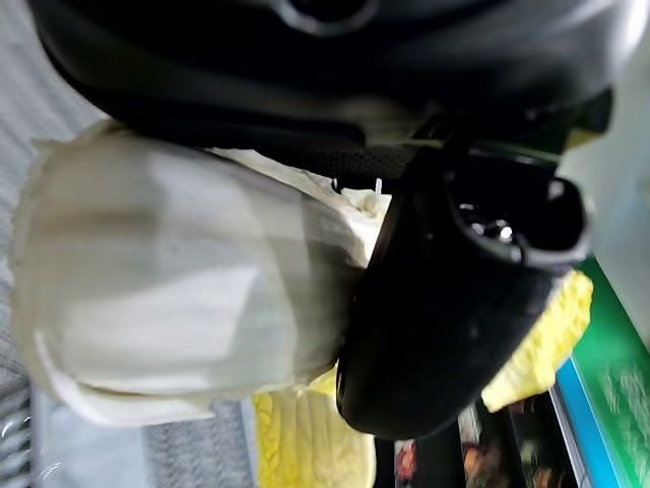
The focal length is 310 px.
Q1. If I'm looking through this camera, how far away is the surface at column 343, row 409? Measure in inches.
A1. The distance from the camera to the surface at column 343, row 409 is 3 in.

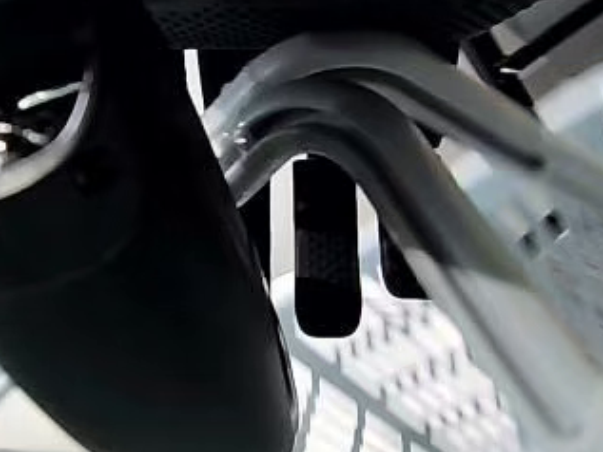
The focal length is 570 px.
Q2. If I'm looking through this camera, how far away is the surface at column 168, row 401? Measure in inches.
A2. The distance from the camera to the surface at column 168, row 401 is 3 in.

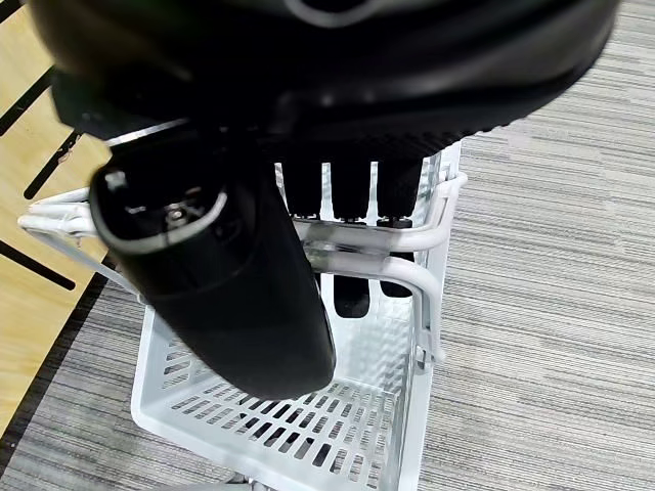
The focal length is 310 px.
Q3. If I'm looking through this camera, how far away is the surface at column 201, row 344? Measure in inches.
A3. The distance from the camera to the surface at column 201, row 344 is 3 in.

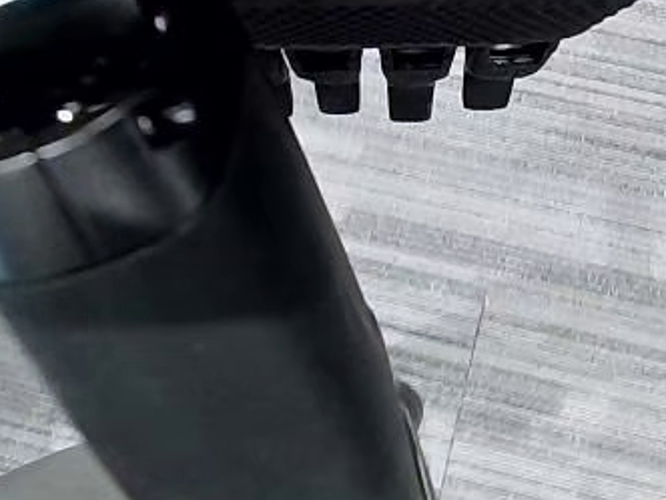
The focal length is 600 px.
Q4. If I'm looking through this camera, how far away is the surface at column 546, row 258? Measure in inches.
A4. The distance from the camera to the surface at column 546, row 258 is 24 in.

